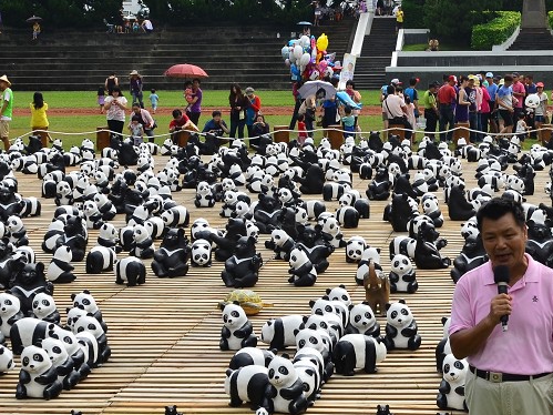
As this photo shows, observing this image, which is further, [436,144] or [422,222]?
[436,144]

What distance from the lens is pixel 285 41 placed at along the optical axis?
5803 cm

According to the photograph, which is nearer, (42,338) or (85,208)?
(42,338)

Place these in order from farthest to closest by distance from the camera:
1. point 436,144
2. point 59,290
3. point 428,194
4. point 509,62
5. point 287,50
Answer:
point 509,62, point 287,50, point 436,144, point 428,194, point 59,290

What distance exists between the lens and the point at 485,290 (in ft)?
23.6

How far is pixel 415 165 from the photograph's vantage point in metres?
24.8

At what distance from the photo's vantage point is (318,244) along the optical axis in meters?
16.6

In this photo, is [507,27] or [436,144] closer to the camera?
[436,144]

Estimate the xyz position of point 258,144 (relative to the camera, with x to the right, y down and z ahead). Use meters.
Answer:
(-0.35, -1.24, 28.43)

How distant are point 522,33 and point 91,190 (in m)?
37.6

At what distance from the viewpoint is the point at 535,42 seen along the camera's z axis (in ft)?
182

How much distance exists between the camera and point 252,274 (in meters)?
15.7

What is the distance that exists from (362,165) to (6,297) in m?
12.0

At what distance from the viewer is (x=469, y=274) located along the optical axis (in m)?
7.39

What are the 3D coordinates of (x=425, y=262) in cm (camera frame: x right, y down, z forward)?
(170, 63, 1635)

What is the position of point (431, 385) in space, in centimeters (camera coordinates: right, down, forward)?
(123, 141, 1132)

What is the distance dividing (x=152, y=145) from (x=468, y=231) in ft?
44.4

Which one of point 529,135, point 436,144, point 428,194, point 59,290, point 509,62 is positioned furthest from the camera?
point 509,62

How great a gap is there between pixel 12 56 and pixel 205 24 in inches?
338

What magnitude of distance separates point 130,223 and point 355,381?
23.2 feet

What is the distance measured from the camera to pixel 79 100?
1816 inches

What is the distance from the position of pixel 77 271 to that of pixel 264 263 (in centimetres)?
217

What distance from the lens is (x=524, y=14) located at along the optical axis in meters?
57.3
